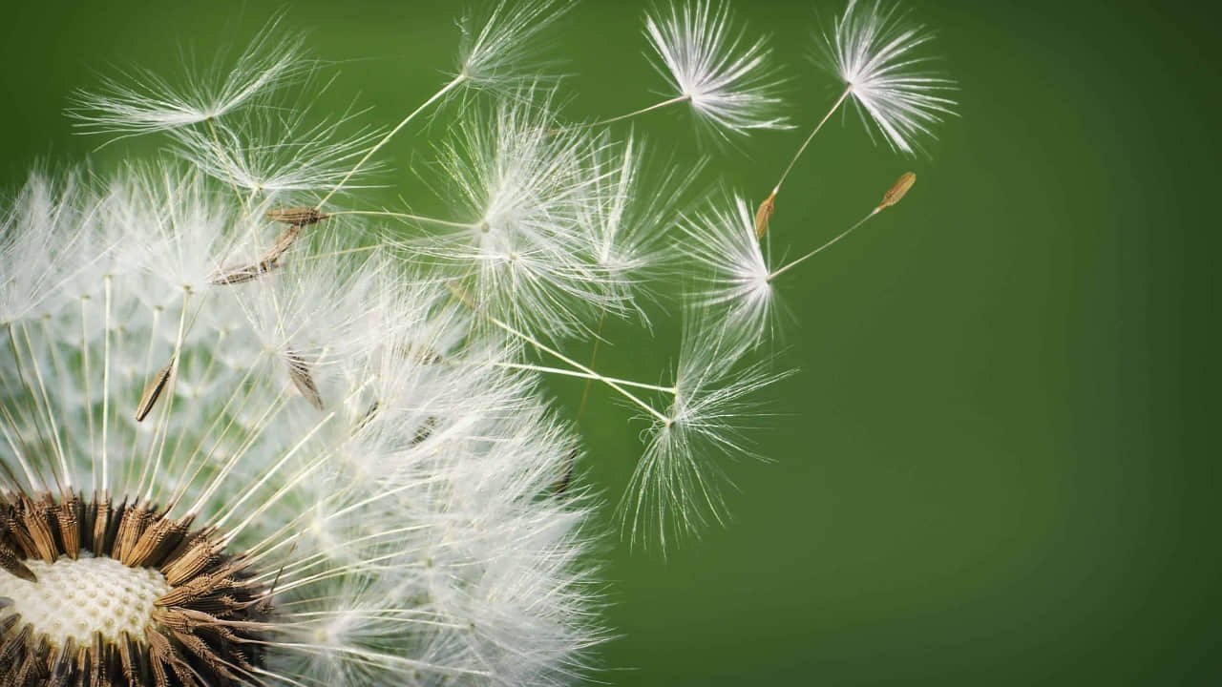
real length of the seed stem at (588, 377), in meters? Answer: 0.010
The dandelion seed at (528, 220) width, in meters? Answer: 0.013
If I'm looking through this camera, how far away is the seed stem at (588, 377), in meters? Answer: 0.066
